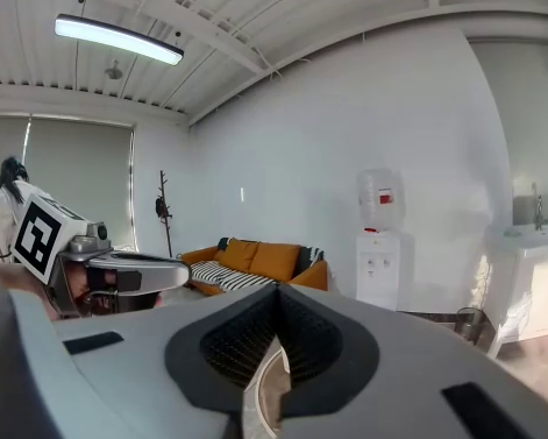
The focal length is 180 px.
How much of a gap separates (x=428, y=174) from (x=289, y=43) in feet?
6.512

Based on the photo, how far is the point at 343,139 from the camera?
4.853 ft

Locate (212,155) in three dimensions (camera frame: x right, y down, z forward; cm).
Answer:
(-104.0, -105.5, 273.1)

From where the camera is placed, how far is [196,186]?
313.1 cm

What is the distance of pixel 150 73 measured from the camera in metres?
1.612

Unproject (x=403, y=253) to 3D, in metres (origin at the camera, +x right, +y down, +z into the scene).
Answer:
(1.089, 0.309, 1.284)

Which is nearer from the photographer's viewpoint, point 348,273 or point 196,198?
point 348,273

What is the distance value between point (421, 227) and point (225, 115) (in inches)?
115.75

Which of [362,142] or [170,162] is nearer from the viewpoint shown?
[362,142]

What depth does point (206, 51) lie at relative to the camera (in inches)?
57.31

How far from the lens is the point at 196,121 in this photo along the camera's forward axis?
288.9 cm

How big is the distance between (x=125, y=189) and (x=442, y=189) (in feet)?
13.219

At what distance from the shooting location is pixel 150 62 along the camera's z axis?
1.405 m

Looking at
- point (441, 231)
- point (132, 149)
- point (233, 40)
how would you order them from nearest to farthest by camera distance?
point (441, 231) < point (233, 40) < point (132, 149)

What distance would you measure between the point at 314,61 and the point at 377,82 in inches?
31.47

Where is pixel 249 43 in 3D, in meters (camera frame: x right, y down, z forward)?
(-0.296, -1.960, 1.412)

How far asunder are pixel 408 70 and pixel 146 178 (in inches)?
148.39

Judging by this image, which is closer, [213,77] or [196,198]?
[213,77]

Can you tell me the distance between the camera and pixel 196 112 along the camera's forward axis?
2.726m

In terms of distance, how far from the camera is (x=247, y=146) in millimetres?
2237

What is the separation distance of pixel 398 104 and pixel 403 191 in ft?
2.542

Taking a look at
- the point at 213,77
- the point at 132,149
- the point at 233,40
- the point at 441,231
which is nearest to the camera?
the point at 441,231

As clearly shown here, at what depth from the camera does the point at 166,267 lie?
0.550 ft
